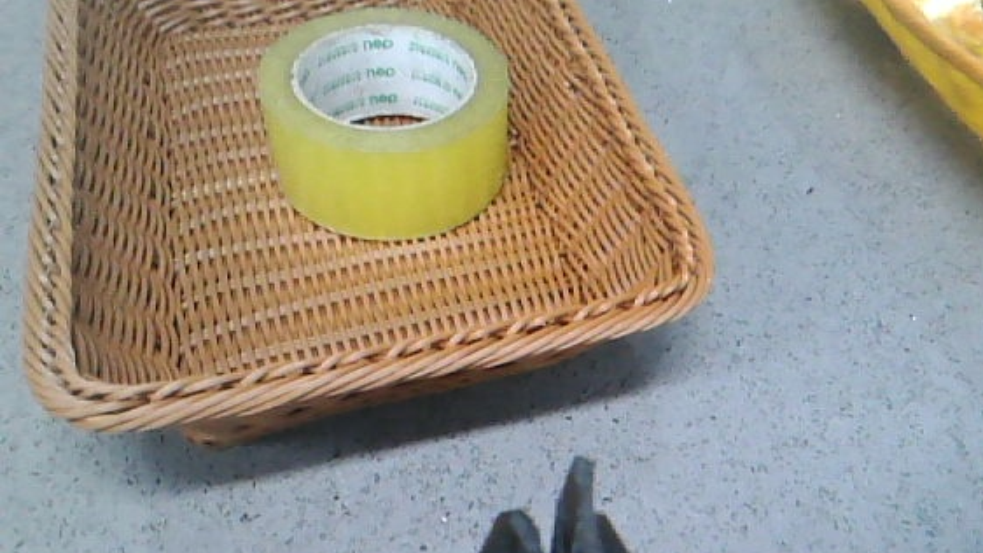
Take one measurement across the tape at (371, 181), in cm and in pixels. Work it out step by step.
Actual size ≈ 10.2 cm
Edges: (266, 124), (506, 124)
Apparent size = 506 - 266 = 240 px
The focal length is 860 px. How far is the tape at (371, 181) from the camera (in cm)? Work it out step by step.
Depth = focal length * actual size / apparent size = 860 * 10.2 / 240 = 36.5 cm
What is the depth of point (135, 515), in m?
0.320
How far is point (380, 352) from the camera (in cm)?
28.8
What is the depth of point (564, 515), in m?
0.119
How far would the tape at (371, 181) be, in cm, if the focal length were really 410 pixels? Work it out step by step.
Depth = focal length * actual size / apparent size = 410 * 10.2 / 240 = 17.4 cm
